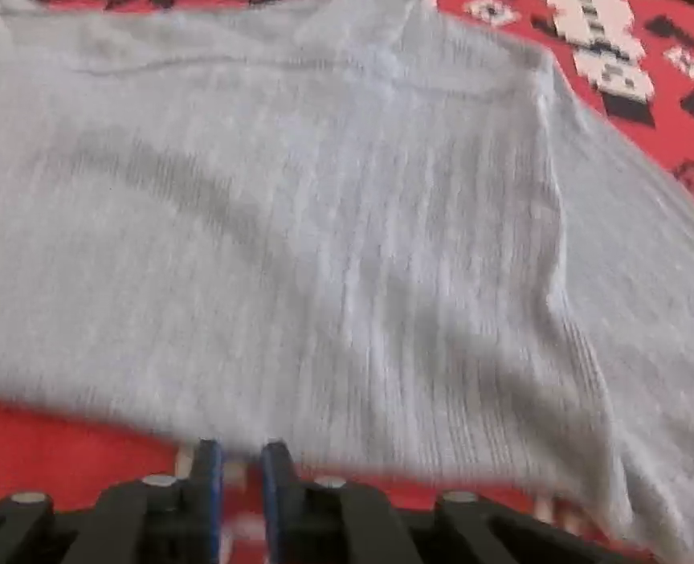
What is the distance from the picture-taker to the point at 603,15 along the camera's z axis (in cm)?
32.4

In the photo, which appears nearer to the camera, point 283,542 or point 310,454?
point 283,542

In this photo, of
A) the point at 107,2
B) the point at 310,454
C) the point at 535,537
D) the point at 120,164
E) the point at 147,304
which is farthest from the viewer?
the point at 107,2

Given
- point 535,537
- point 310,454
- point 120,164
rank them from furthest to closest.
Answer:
point 120,164
point 310,454
point 535,537

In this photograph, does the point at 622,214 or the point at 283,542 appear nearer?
the point at 283,542

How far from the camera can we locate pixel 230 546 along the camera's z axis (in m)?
0.159

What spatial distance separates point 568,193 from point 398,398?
116mm

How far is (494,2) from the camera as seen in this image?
0.315m

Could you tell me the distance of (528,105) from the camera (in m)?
0.251

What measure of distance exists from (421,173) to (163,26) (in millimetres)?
147

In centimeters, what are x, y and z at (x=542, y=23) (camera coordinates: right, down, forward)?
(11.8, -14.7, 30.9)

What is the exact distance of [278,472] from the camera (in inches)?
4.33

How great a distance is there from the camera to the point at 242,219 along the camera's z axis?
0.209 metres

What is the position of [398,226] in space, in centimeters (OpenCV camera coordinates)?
(1.9, -2.0, 21.4)

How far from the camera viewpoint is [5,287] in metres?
0.190

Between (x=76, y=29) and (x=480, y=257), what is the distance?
0.226 m

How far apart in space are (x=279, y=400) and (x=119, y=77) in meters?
0.163

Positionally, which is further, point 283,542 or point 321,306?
point 321,306

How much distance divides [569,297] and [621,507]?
0.252 feet

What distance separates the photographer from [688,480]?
0.575 ft

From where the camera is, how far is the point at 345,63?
25.1 cm

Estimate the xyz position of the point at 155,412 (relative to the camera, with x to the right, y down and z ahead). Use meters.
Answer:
(-0.058, 0.040, 0.174)

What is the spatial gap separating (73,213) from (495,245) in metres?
0.157
